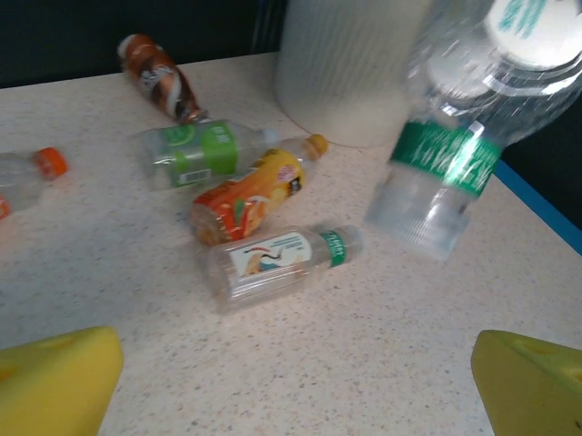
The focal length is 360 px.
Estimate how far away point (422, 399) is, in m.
0.342
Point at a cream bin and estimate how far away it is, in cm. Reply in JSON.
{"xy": [350, 74], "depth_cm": 43.3}
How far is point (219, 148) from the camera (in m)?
0.390
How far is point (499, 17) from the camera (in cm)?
11.4
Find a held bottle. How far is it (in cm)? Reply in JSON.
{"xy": [455, 136], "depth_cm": 12.8}
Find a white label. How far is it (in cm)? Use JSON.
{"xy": [277, 263], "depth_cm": 31.9}
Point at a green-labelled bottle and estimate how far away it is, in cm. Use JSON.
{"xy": [205, 153], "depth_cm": 38.2}
